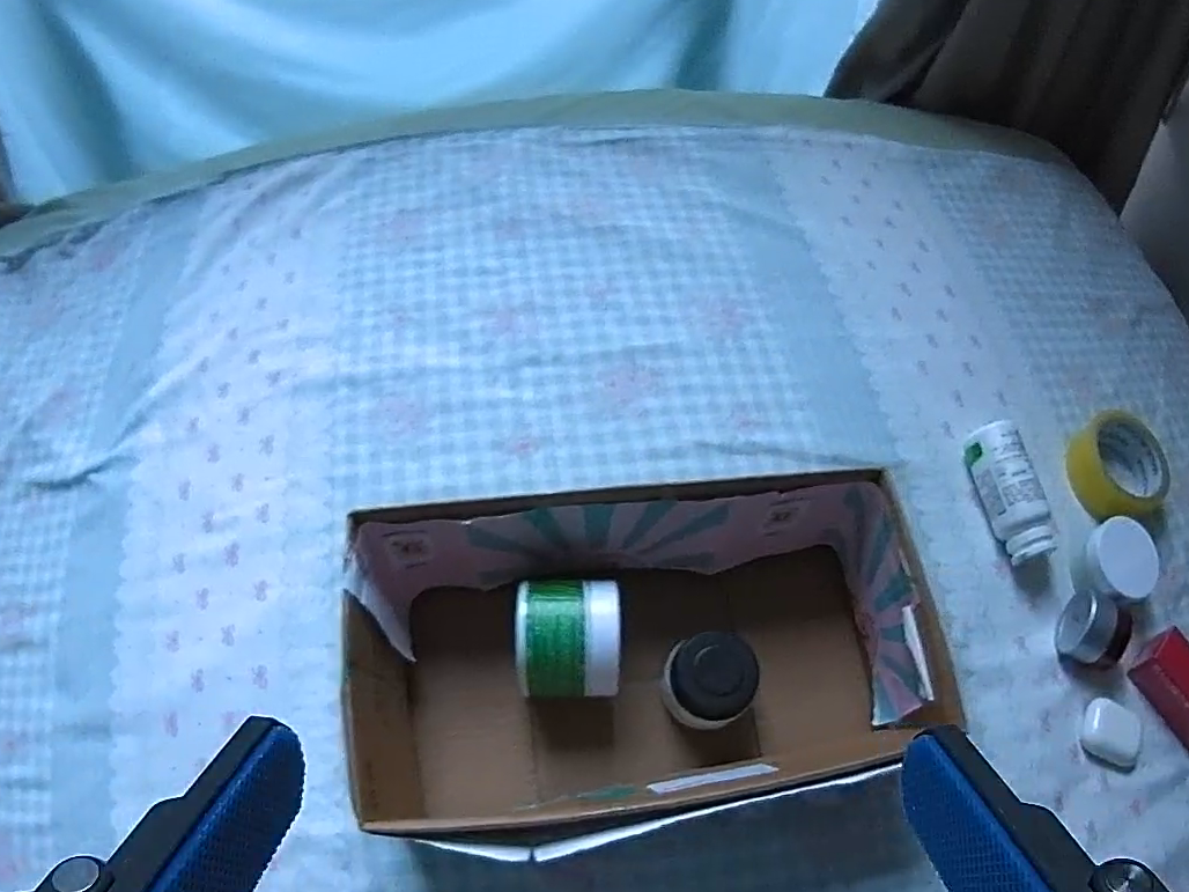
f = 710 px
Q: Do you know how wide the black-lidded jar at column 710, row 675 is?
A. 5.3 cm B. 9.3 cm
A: A.
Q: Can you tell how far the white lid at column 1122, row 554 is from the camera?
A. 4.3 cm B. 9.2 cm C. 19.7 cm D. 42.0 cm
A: D.
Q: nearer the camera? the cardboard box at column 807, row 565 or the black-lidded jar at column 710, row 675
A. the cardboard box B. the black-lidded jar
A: B.
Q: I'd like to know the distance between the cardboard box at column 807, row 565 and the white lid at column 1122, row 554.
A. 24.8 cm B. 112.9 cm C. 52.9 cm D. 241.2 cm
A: A.
